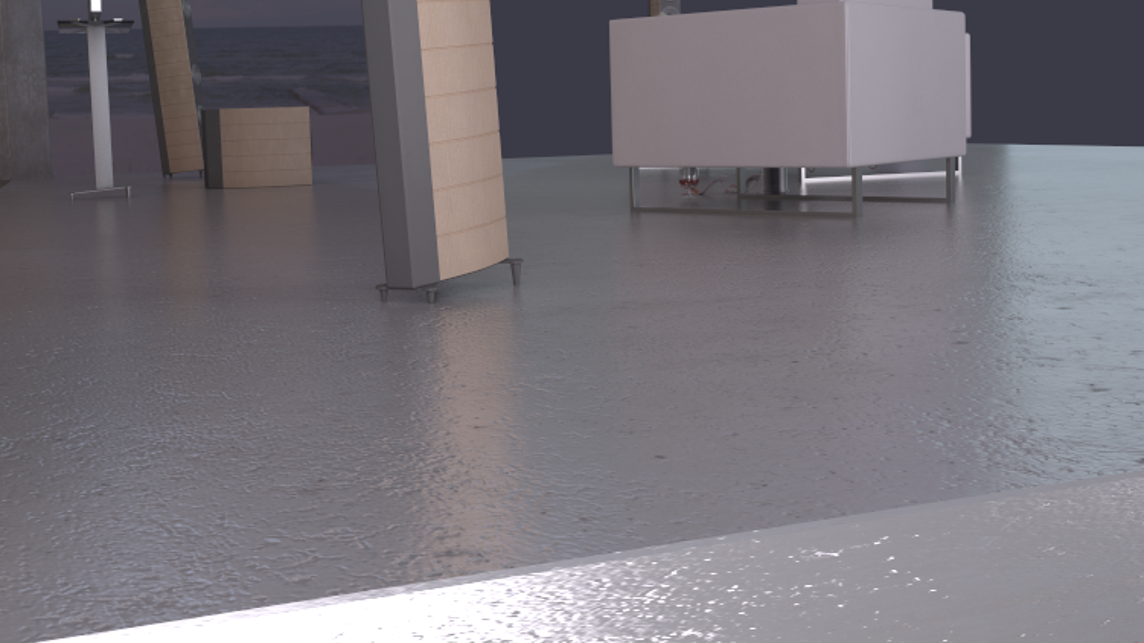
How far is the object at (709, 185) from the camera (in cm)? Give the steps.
Endpoints: (682, 190), (733, 187)
Actual size ≈ 23.0 cm
Size in pixels = √((733 - 682)² + (190 - 187)²) = 51 px
Focal length ≈ 1350 px
Distance from the camera = focal length × actual size / size in pixels = 1350 × 23.0 / 51 = 608.8 cm
